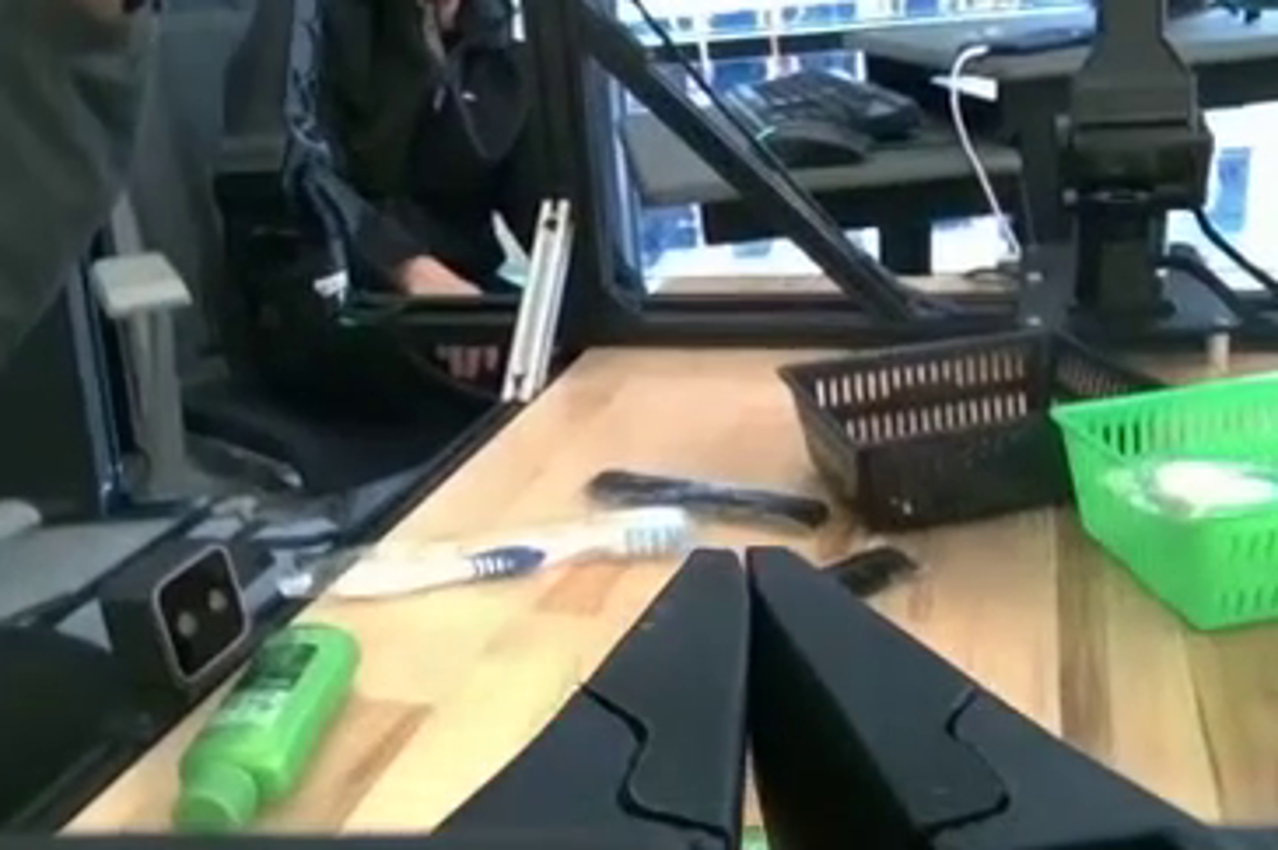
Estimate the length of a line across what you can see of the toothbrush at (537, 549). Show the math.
Actual size: about 16.5 cm
Edge pixels: (339, 580), (692, 526)
Size in pixels = sqrt((692 - 339)^2 + (580 - 526)^2) = 357 px
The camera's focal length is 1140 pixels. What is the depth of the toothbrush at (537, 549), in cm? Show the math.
Depth = focal length * actual size / size in pixels = 1140 * 16.5 / 357 = 52.7 cm
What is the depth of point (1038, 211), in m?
1.054
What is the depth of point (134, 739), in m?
0.414
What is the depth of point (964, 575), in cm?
48.0
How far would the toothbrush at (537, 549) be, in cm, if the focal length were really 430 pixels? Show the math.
Depth = focal length * actual size / size in pixels = 430 * 16.5 / 357 = 19.9 cm
